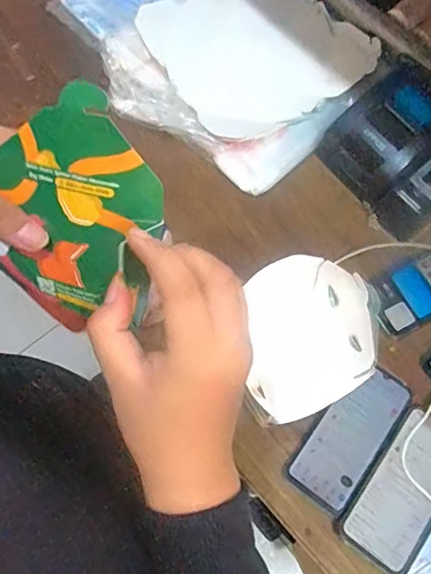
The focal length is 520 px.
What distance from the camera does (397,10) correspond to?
648 millimetres

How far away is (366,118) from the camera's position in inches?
24.77

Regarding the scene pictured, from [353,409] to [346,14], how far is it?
50.8 cm

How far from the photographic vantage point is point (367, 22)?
0.667m

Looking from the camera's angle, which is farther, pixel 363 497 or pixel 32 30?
pixel 32 30

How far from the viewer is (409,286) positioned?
62.4 cm

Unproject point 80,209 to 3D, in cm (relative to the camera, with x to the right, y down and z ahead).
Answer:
(-7.2, -4.1, 27.9)

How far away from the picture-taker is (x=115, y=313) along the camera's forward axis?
0.877 ft

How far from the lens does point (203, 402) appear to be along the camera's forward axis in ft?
0.847

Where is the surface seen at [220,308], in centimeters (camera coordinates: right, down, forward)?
(0.3, 1.0, 25.1)

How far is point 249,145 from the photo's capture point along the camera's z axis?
662mm

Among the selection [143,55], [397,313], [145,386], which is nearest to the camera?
[145,386]

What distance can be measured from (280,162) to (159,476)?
485 millimetres

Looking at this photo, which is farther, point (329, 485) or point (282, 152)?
point (282, 152)

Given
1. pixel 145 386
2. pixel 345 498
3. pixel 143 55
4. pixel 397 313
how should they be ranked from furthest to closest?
pixel 143 55 > pixel 397 313 > pixel 345 498 > pixel 145 386

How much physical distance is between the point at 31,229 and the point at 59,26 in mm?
567

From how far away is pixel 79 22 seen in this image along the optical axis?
0.717 m

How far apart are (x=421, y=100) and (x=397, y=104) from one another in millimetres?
27

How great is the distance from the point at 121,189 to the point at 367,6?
0.556 metres

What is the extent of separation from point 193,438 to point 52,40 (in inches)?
26.74

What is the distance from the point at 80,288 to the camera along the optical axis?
0.990ft

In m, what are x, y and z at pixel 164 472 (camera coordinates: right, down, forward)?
(-0.026, 0.095, 0.270)

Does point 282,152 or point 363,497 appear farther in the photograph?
point 282,152
